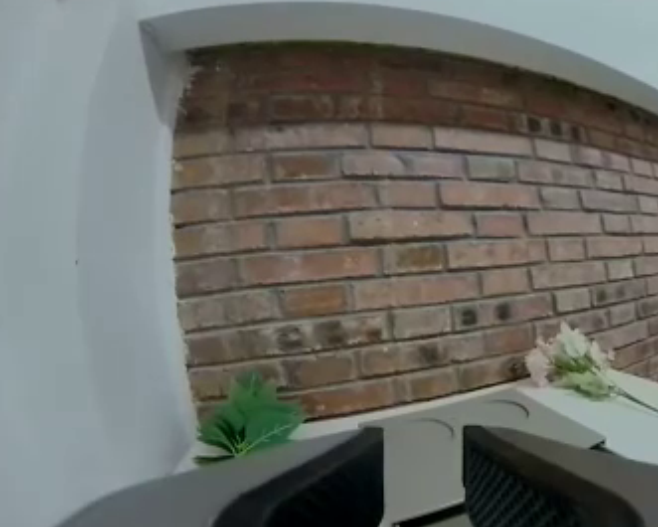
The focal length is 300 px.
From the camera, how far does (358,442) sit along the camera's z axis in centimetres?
8.9

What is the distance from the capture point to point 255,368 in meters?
0.50

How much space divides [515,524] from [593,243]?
29.21 inches

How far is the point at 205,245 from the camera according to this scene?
1.712 ft

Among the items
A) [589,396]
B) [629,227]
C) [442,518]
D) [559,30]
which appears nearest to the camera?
[442,518]

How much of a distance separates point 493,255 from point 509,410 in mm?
312

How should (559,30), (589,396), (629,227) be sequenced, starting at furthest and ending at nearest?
(629,227) > (559,30) > (589,396)

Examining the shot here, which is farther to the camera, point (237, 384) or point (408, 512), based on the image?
point (237, 384)

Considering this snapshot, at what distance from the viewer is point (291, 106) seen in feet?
1.78

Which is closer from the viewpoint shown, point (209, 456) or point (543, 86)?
point (209, 456)

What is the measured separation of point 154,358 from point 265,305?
189mm

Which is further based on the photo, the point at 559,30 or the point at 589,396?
the point at 559,30

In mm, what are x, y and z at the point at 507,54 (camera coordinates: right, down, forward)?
(328, -437, 469)

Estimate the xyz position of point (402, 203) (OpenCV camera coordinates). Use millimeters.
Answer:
(129, -110, 528)

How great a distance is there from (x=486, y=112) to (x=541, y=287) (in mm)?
398

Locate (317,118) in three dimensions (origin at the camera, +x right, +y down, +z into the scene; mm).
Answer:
(-31, -265, 540)

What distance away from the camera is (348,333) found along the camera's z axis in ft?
1.67

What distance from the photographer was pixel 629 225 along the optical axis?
525 millimetres

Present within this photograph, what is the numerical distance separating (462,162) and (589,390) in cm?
48.8

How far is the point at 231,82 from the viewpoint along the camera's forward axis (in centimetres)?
54.6

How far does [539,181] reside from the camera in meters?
0.53

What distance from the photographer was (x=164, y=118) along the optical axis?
515 millimetres

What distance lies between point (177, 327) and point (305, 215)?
11.24 inches
